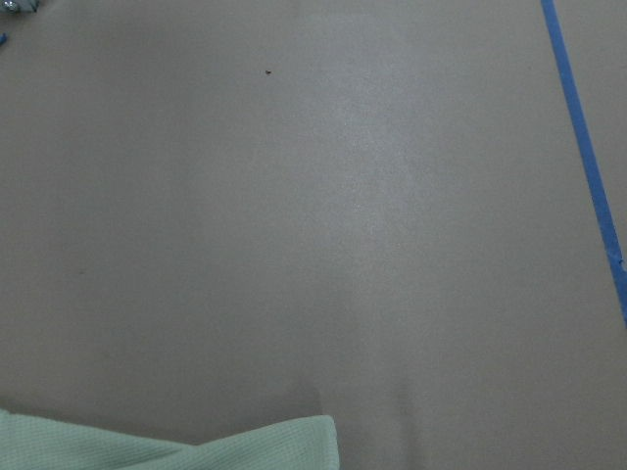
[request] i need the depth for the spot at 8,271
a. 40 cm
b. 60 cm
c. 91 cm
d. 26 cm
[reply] d
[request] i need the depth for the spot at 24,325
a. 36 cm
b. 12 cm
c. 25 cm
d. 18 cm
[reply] c
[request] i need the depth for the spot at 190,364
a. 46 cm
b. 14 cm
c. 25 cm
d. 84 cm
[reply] c
